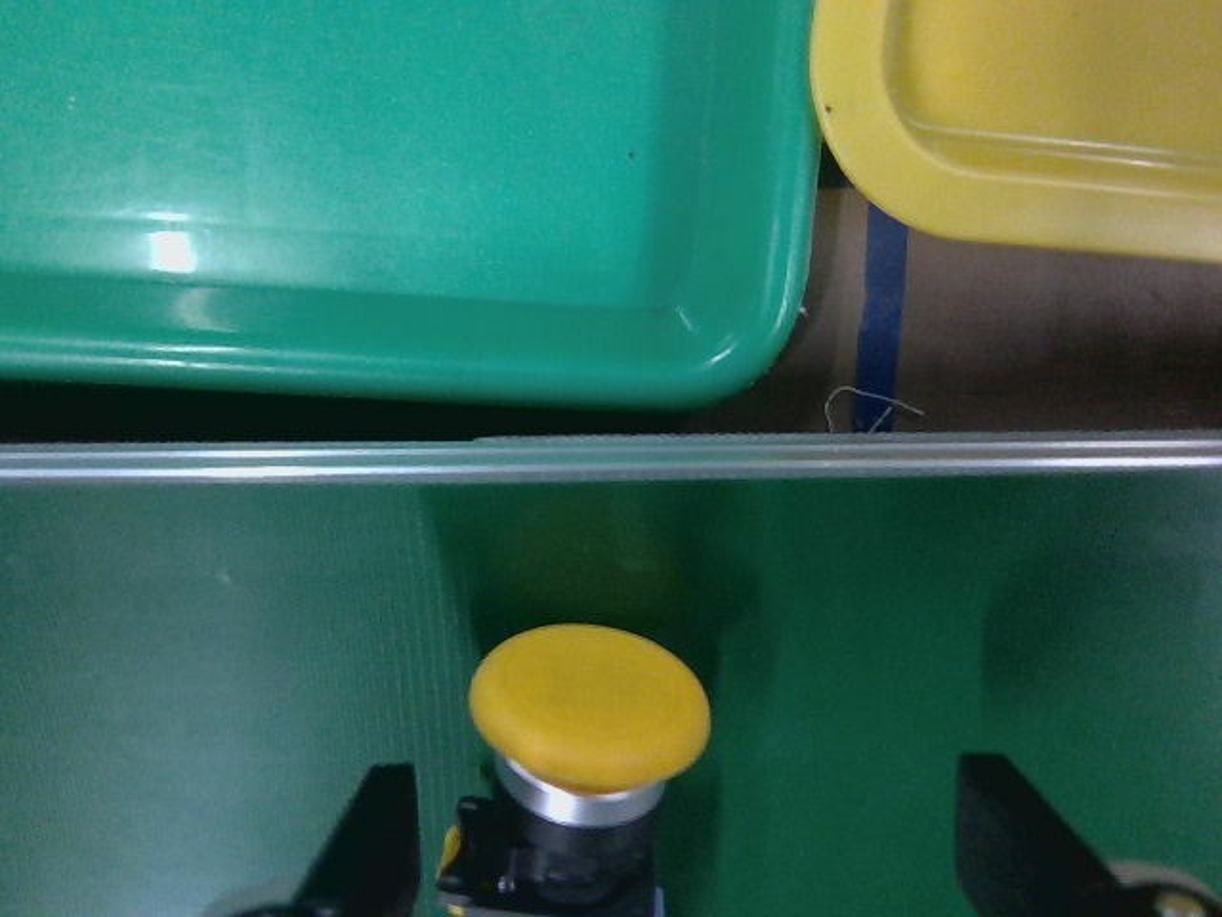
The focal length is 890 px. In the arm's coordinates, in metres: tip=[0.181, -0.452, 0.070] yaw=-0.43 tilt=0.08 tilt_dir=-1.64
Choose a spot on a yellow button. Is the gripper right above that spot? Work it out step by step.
Yellow button: pixel (587, 705)
Going straight down, the gripper lands at: (678, 765)
Error right in the picture ≈ -0.017 m
Error up in the picture ≈ 0.024 m
Picture right, in the arm's axes = (cos(yaw), sin(yaw)) = (cos(-0.43), sin(-0.43)) = (0.909, -0.417)
Picture up, in the arm's axes = (-sin(yaw), cos(yaw)) = (0.417, 0.909)
Move = error right * picture right + error up * picture up = -0.017 * (0.909, -0.417) + 0.024 * (0.417, 0.909) = (-0.005, 0.029) m
Target = tip + move = (0.181, -0.452) + (-0.005, 0.029) = (0.176, -0.423) m
Length of the move = sqrt((-0.005)^2 + 0.029^2) = 0.029 m
Lined up (within 0.02 m)? 0.029 >= 0.02, so no
